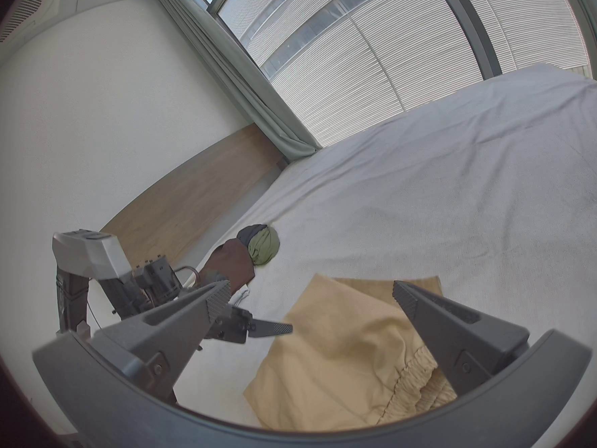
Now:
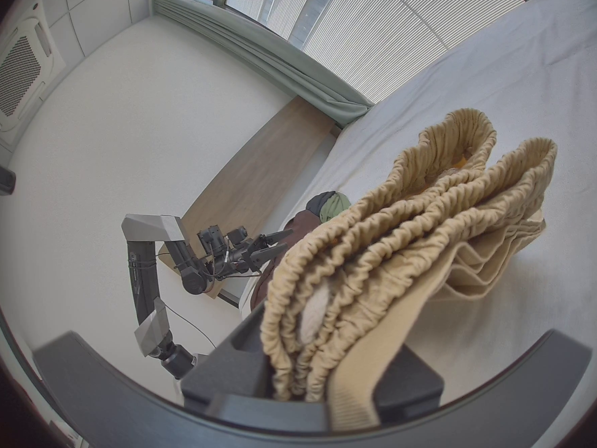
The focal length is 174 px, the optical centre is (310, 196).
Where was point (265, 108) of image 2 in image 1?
[220, 126]
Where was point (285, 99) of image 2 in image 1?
[241, 123]
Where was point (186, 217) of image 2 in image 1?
[115, 221]
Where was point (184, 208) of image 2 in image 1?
[114, 210]
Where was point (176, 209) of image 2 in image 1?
[107, 207]
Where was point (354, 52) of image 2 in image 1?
[315, 97]
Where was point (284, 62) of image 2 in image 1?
[250, 88]
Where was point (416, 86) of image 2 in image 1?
[361, 141]
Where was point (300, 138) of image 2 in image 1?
[246, 164]
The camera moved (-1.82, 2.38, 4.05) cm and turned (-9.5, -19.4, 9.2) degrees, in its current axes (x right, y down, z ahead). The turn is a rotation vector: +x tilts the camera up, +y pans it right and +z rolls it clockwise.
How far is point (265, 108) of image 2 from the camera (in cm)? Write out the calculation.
In image 1: (220, 126)
Lens distortion: too large to triangulate
Estimated depth ≈ 121.6 cm
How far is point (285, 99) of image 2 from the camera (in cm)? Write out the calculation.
In image 1: (241, 123)
Lens distortion: too large to triangulate
Estimated depth ≈ 130.2 cm
